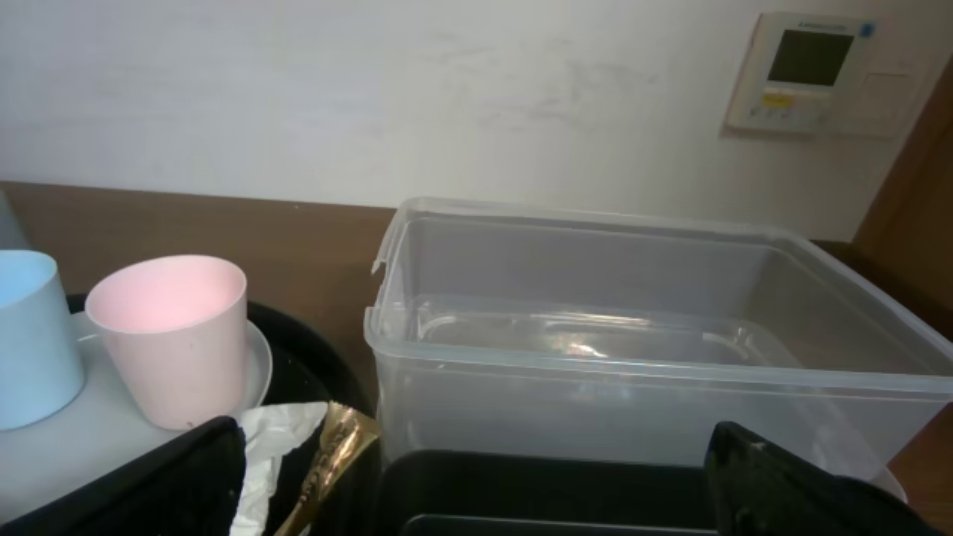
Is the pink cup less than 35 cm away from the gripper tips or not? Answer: yes
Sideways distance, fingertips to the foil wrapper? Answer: left by 6.3 cm
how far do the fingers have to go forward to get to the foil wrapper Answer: 11.9 cm
